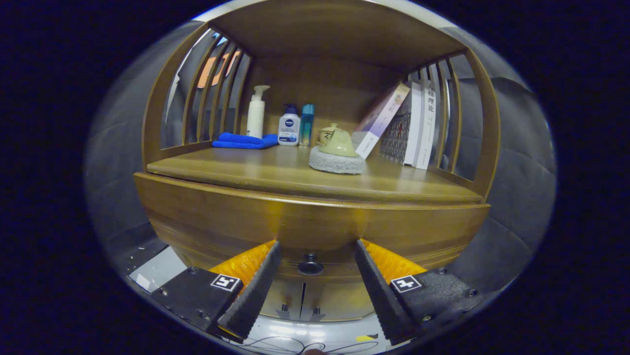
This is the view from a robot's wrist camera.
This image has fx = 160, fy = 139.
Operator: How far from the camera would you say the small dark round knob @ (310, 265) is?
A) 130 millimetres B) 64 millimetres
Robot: A) 130 millimetres
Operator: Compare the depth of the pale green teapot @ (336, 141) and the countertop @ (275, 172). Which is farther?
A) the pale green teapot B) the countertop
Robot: A) the pale green teapot
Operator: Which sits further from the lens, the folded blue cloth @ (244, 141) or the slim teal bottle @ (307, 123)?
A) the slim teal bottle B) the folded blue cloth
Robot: A) the slim teal bottle
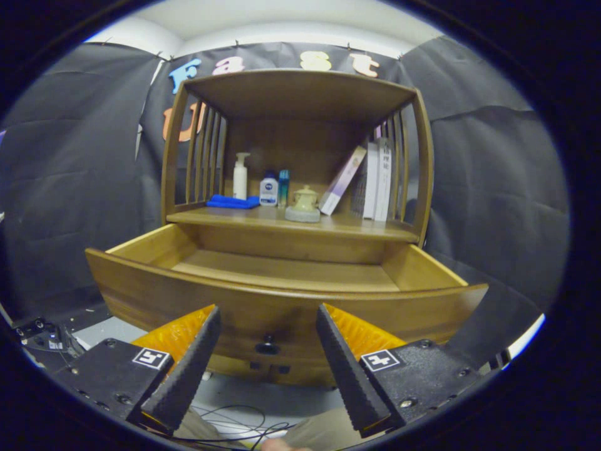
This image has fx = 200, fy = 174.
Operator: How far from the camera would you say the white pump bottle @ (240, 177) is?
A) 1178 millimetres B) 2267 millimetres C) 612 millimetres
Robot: C) 612 millimetres
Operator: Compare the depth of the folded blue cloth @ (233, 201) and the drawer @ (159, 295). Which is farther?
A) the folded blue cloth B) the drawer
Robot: A) the folded blue cloth
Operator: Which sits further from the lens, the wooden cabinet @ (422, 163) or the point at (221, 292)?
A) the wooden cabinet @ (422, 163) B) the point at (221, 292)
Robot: A) the wooden cabinet @ (422, 163)
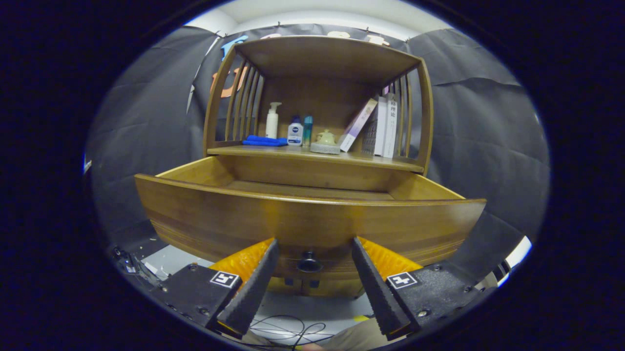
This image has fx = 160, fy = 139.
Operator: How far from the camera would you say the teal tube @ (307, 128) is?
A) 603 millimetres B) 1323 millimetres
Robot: A) 603 millimetres
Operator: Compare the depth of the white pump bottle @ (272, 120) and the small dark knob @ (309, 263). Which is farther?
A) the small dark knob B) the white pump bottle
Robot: B) the white pump bottle
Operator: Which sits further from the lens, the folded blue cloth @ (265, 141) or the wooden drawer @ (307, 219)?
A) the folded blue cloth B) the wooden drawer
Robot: A) the folded blue cloth
